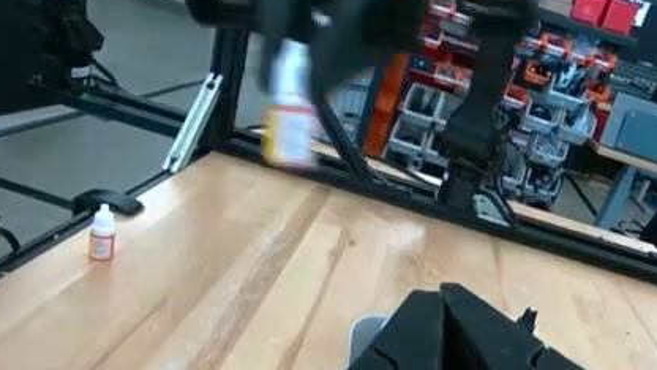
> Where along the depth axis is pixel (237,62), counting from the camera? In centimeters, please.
The depth is 73.0 centimetres.
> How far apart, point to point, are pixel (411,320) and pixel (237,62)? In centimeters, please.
It's about 68.7 centimetres.
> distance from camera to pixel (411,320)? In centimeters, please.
It's 8.4 centimetres away.
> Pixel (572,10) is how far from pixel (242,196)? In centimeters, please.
approx 191.1 centimetres
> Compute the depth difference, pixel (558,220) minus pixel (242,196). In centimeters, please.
Around 15.5 centimetres deeper.
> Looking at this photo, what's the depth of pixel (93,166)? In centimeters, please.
Roughly 256.9 centimetres.
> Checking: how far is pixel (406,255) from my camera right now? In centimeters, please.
About 59.8 centimetres from the camera.
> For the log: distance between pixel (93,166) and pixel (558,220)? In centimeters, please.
Looks like 230.3 centimetres.
